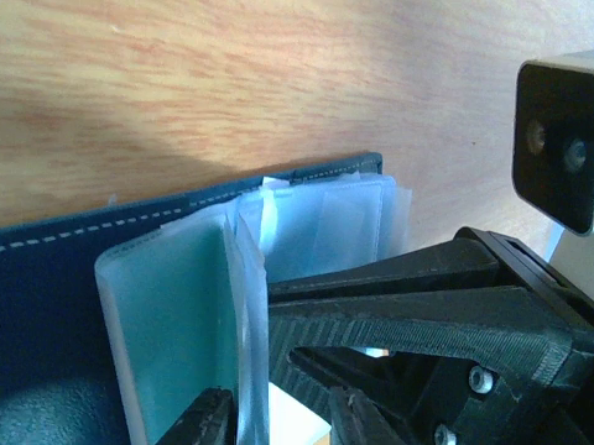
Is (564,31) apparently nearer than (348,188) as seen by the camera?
No

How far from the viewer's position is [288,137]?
0.15m

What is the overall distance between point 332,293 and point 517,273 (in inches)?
2.09

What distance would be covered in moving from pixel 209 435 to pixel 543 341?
81 mm

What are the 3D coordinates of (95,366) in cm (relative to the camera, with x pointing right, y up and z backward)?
(-4.5, -3.2, -10.6)

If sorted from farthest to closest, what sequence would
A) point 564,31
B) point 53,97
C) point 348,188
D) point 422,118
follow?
point 564,31
point 422,118
point 348,188
point 53,97

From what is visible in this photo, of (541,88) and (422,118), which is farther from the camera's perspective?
(422,118)

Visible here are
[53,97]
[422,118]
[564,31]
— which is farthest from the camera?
[564,31]

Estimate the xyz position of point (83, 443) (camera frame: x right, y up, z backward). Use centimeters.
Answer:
(-4.9, -5.1, -10.8)

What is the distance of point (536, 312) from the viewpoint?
0.12 metres

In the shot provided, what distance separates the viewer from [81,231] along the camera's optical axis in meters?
0.10

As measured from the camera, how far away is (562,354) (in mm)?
112

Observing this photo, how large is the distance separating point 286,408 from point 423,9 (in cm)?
16.3

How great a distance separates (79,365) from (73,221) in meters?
0.03

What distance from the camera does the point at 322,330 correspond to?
123 mm

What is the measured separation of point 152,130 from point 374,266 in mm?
74

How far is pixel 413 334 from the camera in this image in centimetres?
11.9

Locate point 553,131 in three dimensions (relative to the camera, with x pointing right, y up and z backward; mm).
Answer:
(69, 24, -133)

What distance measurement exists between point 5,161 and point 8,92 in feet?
0.04

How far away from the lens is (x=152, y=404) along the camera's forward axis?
0.377ft

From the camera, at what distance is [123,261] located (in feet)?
0.34

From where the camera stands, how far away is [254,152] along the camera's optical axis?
5.36 inches

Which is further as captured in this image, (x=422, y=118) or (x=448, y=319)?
(x=422, y=118)
